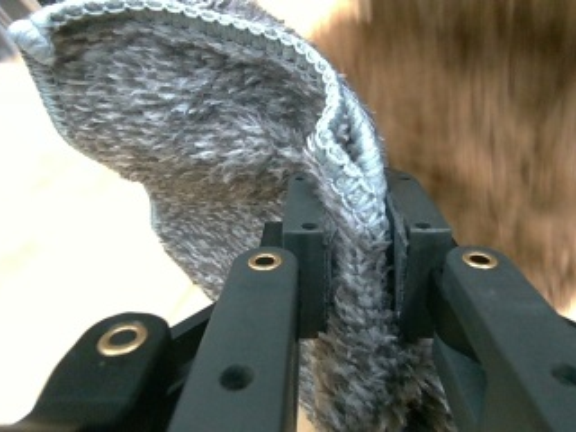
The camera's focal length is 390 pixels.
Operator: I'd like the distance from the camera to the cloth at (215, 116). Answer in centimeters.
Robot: 12.5
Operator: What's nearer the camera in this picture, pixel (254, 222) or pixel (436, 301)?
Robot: pixel (436, 301)
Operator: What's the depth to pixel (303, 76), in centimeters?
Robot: 10.5
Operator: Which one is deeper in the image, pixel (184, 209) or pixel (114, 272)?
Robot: pixel (114, 272)
